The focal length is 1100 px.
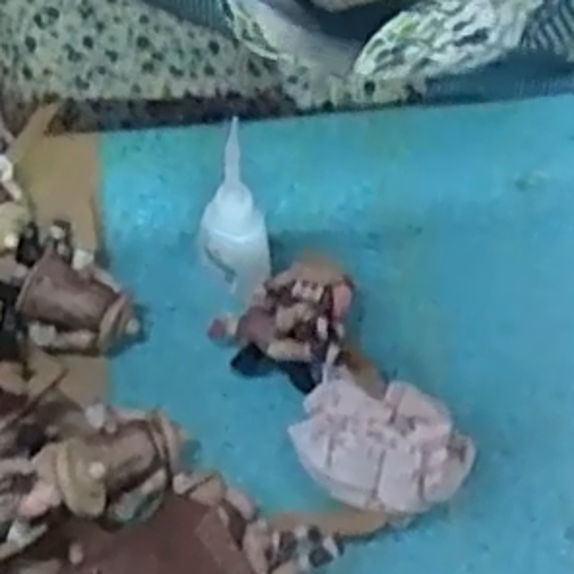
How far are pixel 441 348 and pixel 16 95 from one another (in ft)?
1.040

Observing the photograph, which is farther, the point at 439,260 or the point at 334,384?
the point at 439,260

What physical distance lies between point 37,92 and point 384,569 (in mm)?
355

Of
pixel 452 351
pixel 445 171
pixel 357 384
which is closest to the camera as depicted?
pixel 357 384

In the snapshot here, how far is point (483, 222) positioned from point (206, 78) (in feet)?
0.632

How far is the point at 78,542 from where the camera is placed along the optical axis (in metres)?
0.407

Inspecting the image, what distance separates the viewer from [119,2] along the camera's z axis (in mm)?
585

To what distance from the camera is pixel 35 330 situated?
44.5 centimetres

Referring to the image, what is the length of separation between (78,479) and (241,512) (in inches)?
2.70

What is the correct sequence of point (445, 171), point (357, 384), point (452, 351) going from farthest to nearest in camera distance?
point (445, 171) → point (452, 351) → point (357, 384)

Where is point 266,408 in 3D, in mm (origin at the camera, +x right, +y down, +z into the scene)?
(-9, 49, 451)

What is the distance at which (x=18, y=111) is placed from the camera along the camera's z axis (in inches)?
25.47

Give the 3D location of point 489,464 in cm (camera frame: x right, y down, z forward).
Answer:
(8.0, 7.0, 44.8)

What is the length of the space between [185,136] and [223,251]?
0.093 metres

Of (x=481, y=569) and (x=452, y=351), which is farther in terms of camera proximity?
(x=452, y=351)

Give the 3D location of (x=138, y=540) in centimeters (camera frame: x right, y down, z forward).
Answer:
(-5.0, 8.4, 36.9)

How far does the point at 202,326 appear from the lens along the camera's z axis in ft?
1.546

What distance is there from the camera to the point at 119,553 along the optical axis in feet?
1.193

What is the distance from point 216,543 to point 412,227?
0.185 meters

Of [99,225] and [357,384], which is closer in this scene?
[357,384]

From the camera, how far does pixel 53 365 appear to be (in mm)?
432

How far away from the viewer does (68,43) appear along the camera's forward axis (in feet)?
1.999

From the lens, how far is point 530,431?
1.494 ft
